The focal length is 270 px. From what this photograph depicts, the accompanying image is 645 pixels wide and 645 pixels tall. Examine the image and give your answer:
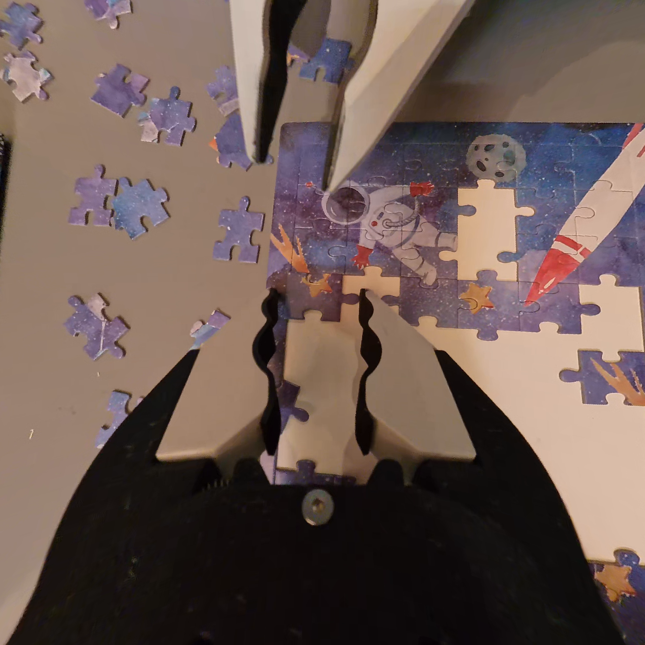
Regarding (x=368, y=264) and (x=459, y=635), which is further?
(x=368, y=264)

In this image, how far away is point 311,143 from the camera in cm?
16.9

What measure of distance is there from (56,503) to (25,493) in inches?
0.79

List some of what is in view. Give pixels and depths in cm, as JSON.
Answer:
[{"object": "puzzle", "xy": [401, 167], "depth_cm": 16.2}]

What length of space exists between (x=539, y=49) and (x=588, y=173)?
3.37 inches

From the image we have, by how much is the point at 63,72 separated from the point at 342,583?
1.035ft

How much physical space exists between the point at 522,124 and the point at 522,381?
15.1cm

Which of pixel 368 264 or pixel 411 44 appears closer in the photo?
pixel 411 44

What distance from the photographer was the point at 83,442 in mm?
153

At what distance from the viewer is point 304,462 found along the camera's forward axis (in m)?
0.144

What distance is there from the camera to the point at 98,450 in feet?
0.499

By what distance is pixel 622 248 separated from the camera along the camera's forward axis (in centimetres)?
14.8

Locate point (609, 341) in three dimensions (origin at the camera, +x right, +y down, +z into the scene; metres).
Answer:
(0.151, 0.010, 0.142)

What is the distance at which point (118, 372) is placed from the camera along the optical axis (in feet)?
0.518

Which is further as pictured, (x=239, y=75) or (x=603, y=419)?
(x=603, y=419)

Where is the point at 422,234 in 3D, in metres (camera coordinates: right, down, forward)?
(0.058, -0.051, 0.156)

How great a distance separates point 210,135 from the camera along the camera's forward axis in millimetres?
174

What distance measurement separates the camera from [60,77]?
187 millimetres
